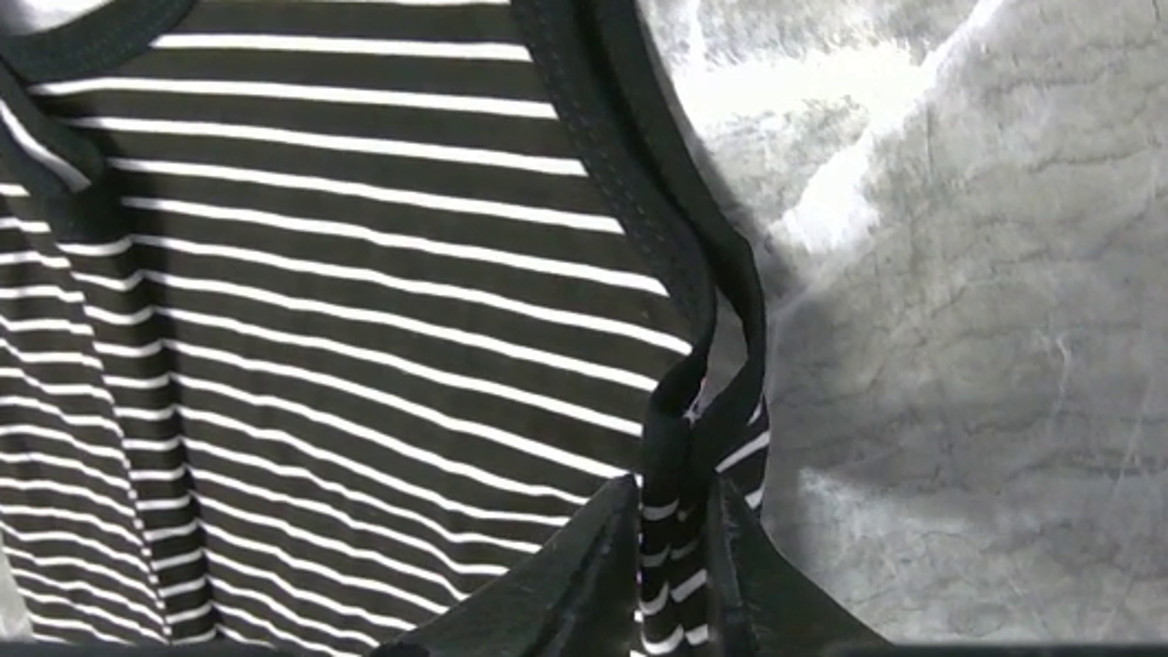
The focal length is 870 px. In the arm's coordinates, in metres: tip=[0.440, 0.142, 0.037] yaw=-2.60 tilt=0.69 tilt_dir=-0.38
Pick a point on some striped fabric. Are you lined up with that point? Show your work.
Striped fabric: pixel (342, 334)
Where the gripper would land if lowered vertically: (670, 497)
Gap right in the image: about -0.094 m
Gap up in the image: about 0.013 m
Image right, in the arm's axes = (cos(yaw), sin(yaw)) = (cos(-2.60), sin(-2.60)) = (-0.857, -0.516)
Image up, in the arm's axes = (-sin(yaw), cos(yaw)) = (0.516, -0.857)
Move = gap right * image right + gap up * image up = -0.094 * (-0.857, -0.516) + 0.013 * (0.516, -0.857) = (0.087, 0.037) m
Goal = tip + move = (0.440, 0.142) + (0.087, 0.037) = (0.527, 0.179) m
Distance to move = sqrt(0.087^2 + 0.037^2) = 0.095 m
Lined up (within 0.02 m)? 0.095 >= 0.02, so no
